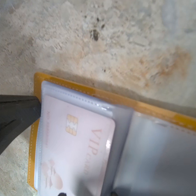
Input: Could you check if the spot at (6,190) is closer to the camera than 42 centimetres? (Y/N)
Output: Y
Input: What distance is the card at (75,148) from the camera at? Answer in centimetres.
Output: 8.9 centimetres
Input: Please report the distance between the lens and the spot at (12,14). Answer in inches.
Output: 5.1 inches
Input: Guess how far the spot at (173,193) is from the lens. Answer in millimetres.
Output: 69 millimetres
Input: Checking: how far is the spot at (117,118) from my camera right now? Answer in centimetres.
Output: 7.6 centimetres
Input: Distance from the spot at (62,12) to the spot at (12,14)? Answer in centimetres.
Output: 5.9 centimetres
